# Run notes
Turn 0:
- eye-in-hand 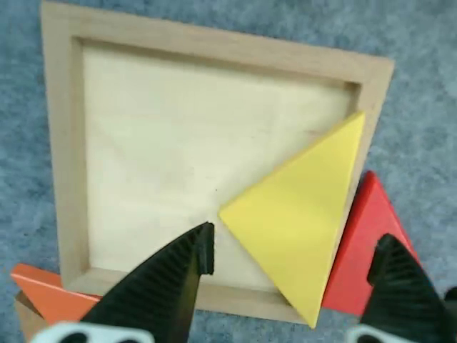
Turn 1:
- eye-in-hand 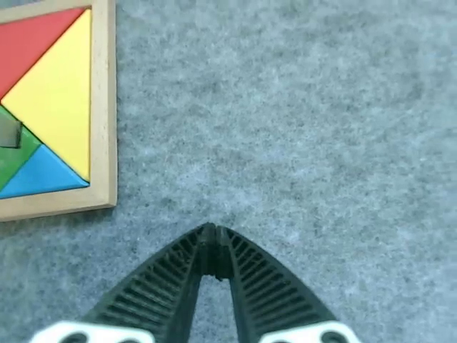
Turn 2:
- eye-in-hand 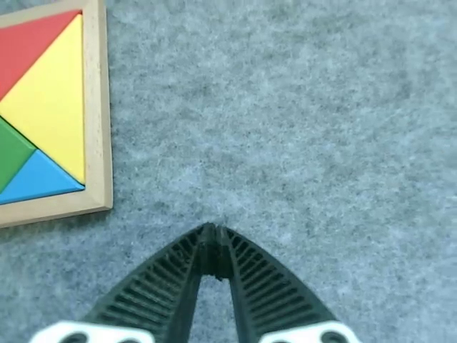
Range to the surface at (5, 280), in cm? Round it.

15

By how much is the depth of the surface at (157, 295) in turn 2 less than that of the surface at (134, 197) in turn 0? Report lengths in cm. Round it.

5

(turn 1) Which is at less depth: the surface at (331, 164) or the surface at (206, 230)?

surface at (206, 230)

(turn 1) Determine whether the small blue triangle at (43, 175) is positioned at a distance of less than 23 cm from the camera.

Yes.

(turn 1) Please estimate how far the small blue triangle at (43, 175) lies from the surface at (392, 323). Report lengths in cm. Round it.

17

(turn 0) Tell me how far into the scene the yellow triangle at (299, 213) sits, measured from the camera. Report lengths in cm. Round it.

13

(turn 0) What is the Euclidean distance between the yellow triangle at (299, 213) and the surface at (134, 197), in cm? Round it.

7

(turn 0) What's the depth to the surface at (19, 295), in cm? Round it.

16

